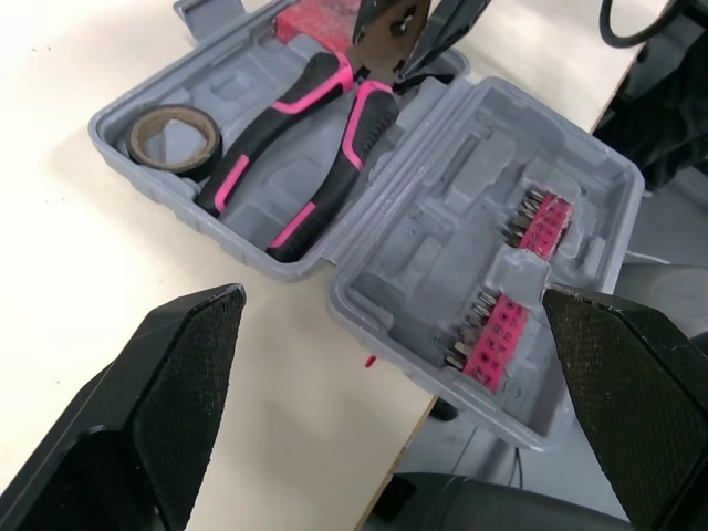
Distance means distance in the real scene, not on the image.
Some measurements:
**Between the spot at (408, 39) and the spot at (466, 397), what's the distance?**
Best guess: 17.1 cm.

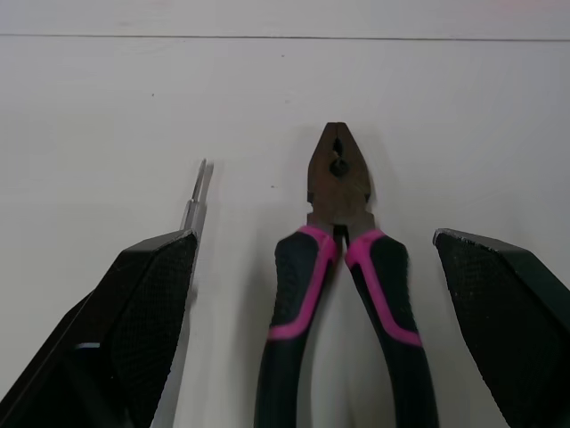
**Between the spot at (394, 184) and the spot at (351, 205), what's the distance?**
Best guess: 3.0 cm.

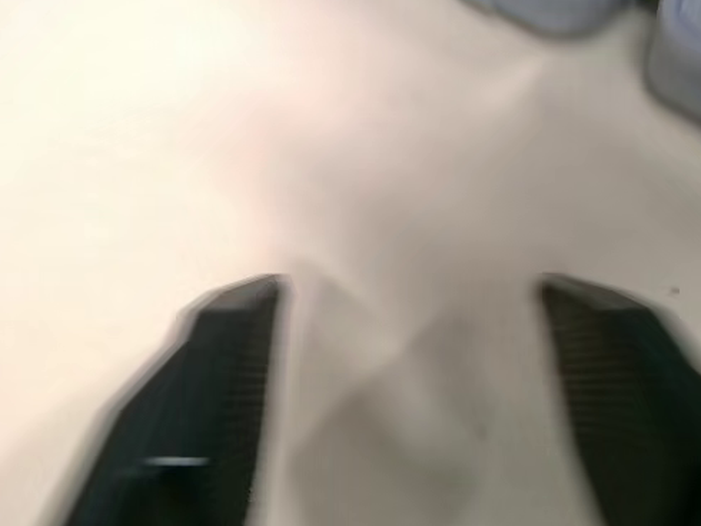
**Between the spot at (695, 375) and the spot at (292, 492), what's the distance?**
Best guess: 6.9 cm.

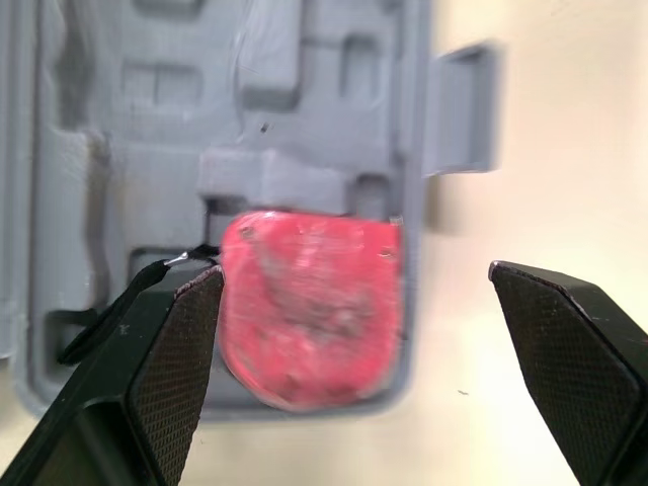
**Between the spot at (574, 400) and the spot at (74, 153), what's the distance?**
Best guess: 13.7 cm.

